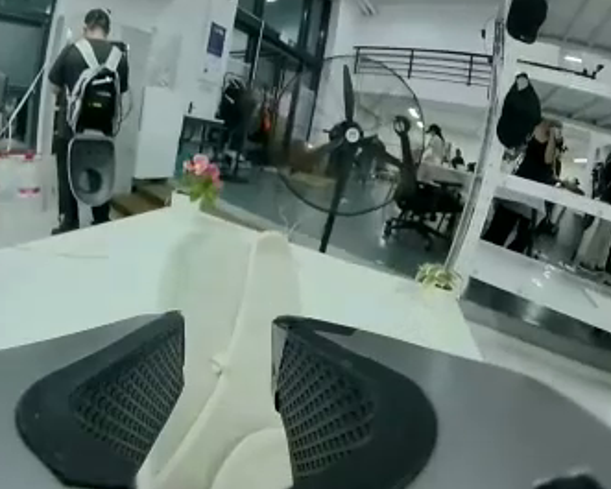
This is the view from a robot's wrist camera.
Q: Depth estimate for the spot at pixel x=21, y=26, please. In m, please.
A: 1.251 meters
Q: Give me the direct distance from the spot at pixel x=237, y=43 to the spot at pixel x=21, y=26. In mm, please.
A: 3425 millimeters
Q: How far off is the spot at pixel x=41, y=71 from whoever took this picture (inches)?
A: 63.3 inches
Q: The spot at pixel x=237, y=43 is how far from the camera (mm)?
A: 3895 millimeters
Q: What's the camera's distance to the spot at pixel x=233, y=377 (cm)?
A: 27.5 centimeters
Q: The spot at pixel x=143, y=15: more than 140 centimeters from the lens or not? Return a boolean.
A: True
